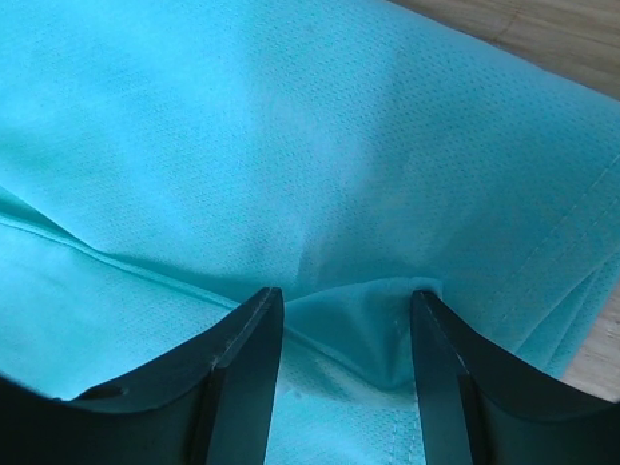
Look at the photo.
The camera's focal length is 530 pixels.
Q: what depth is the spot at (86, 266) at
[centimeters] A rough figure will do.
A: It's 19 cm away.
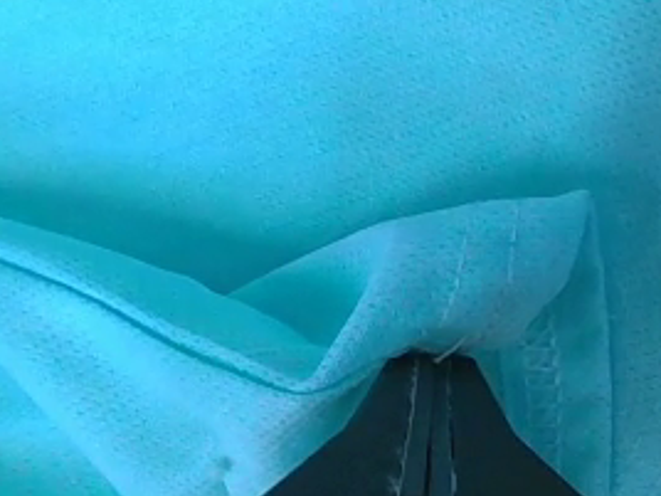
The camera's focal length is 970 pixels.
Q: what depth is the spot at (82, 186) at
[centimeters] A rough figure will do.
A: It's 18 cm away.
